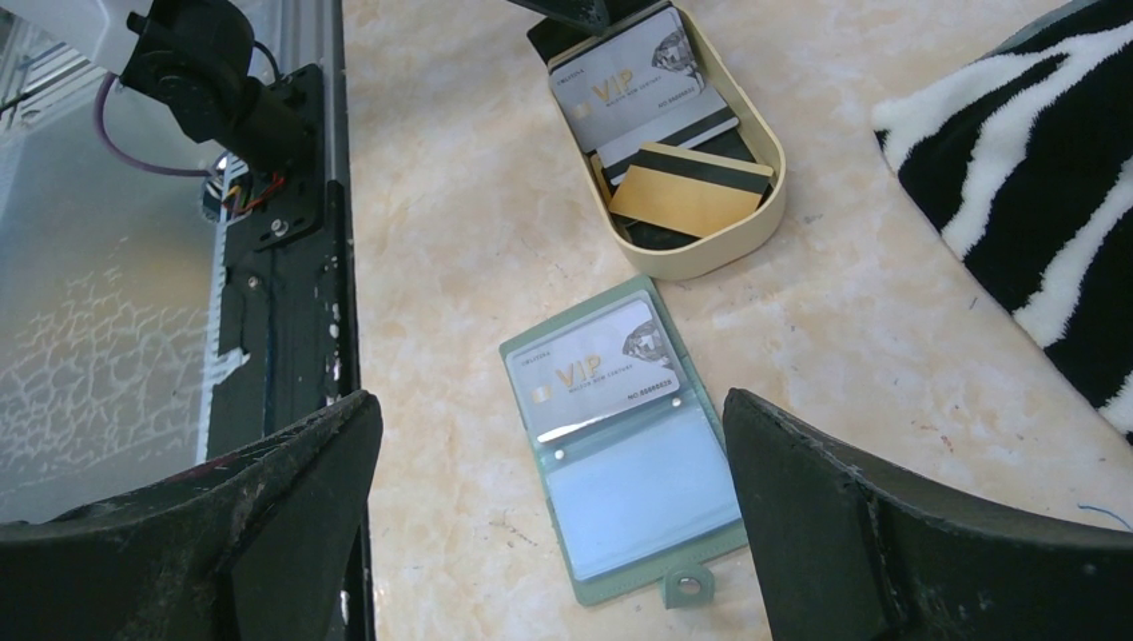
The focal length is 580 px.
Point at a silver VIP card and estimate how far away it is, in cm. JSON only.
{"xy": [600, 370], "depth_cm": 32.5}
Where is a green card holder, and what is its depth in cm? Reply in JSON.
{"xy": [671, 566], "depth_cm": 28.2}
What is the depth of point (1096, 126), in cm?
24.5
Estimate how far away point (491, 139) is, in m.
0.446
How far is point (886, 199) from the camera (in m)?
0.318
